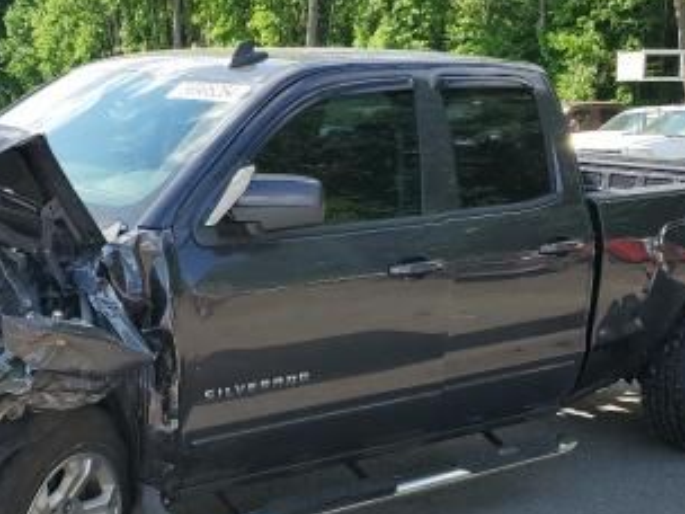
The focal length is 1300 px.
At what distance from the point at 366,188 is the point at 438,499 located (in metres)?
1.67

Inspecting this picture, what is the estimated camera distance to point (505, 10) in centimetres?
3646

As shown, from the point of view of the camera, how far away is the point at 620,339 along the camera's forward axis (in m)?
6.33

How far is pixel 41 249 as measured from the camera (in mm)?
3979

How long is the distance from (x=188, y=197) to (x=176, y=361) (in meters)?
0.57

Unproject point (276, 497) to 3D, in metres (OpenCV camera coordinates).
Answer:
(-0.29, 1.05, 5.64)

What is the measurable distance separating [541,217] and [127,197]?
79.0 inches

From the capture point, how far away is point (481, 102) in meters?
5.65

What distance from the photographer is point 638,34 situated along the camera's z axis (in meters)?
36.1

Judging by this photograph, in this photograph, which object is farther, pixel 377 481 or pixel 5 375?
pixel 377 481

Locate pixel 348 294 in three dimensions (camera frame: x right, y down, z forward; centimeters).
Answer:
(2, 14, 488)

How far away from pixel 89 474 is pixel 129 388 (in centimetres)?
31

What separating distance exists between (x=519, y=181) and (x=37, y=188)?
2.48 metres

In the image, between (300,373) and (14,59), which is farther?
(14,59)

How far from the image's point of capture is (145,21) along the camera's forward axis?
159ft

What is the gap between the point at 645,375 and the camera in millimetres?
6710

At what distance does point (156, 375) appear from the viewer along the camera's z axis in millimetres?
4306

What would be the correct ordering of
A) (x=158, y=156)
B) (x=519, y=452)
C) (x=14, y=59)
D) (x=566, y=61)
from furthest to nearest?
(x=14, y=59) > (x=566, y=61) > (x=519, y=452) > (x=158, y=156)

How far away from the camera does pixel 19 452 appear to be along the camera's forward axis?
3.88 metres

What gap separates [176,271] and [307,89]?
0.99 m

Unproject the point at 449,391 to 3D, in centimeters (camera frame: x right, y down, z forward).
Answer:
(44, 56, 544)

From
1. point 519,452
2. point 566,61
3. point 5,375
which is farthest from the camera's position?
point 566,61

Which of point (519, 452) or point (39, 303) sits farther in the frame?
point (519, 452)
